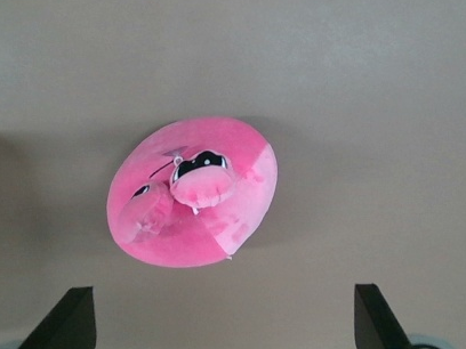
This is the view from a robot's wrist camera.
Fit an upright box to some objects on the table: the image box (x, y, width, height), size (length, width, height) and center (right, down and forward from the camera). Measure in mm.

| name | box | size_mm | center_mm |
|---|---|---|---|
| pink plush toy | [107, 117, 171, 150] | [156, 136, 186] | [-35, 9, 462] |

